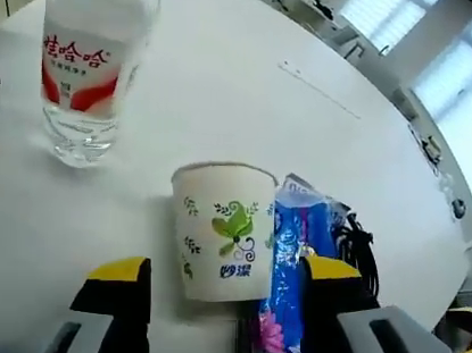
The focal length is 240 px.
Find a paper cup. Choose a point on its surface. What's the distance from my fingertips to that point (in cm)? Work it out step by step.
Where the fingertips would meet: at (220, 247), depth: about 12.4 cm
Paper cup: at (222, 199), depth: about 13.1 cm
Forward = object depth - fingertip depth = 13.1 - 12.4 = 0.7 cm
Right of the fingertips: about 0.1 cm
Down from the fingertips: about -2.6 cm
Straight-line distance = sqrt(forward^2 + right^2 + down^2) = sqrt(0.7^2 + 0.1^2 + (-2.6)^2) = 2.7 cm
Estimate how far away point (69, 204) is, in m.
0.134
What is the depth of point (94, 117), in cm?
11.3
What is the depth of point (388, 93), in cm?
144.4
